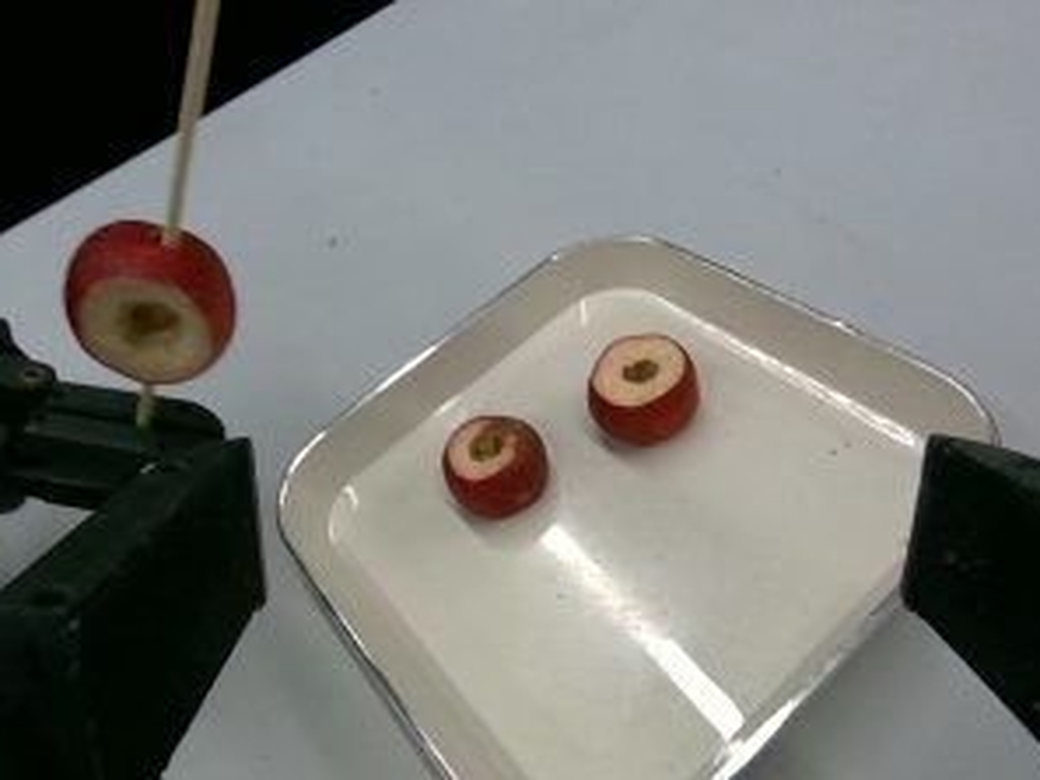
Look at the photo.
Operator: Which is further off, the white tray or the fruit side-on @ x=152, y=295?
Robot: white tray
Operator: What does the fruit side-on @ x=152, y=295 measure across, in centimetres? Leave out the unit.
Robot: 3
